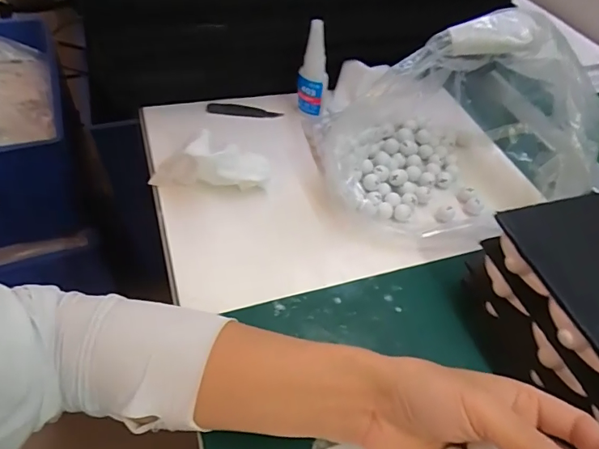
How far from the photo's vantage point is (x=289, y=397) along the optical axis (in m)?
0.263

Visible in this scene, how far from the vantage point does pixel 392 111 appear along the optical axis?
486mm

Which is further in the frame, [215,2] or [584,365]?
[215,2]

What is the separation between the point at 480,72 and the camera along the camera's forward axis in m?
0.643

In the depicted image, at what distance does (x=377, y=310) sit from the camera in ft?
1.223

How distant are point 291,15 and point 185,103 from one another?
0.156 meters

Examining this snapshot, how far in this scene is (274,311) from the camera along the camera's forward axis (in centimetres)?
36.4

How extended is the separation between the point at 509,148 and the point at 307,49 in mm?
261

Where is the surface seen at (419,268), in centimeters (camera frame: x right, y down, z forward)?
(10.8, 3.9, 40.5)

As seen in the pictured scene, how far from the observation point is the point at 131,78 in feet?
1.661

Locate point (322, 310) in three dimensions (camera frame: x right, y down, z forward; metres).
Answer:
(0.019, 0.069, 0.368)

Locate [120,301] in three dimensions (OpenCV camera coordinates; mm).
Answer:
(-121, 52, 315)

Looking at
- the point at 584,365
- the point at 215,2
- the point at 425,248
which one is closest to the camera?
the point at 584,365

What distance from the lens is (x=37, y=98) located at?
1.044 m

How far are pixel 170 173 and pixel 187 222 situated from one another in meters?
0.051

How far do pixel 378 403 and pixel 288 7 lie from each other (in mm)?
416

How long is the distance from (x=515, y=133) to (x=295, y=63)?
27.3 centimetres

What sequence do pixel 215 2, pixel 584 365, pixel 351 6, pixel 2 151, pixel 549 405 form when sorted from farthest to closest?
pixel 2 151 → pixel 351 6 → pixel 215 2 → pixel 584 365 → pixel 549 405

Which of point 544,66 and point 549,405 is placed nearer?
point 549,405

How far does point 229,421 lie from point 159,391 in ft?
0.149

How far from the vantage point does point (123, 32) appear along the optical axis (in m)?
0.462

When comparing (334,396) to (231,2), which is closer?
(334,396)

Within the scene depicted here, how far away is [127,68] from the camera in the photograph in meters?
0.494
